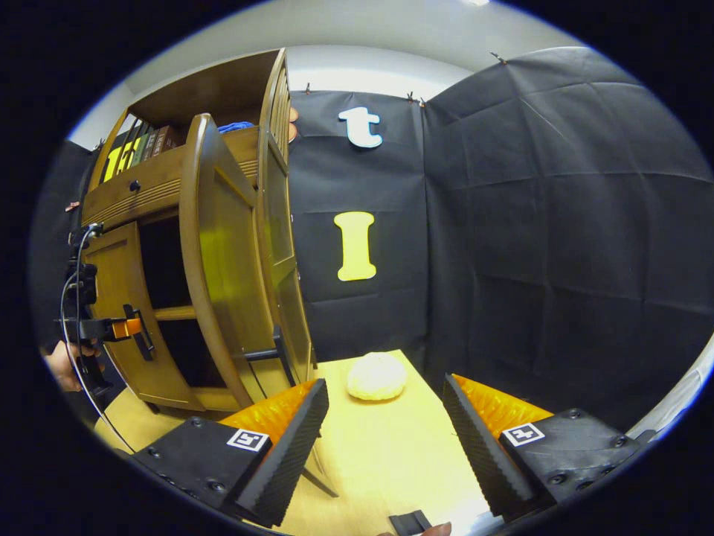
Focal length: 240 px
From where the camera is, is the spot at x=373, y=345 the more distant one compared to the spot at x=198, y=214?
yep
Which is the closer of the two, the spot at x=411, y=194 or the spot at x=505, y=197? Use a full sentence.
In this photo, of the spot at x=411, y=194 and the spot at x=505, y=197, the one closer to the camera is the spot at x=505, y=197.
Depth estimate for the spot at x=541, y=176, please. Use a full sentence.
The range from the camera to the spot at x=541, y=176 is 524mm.
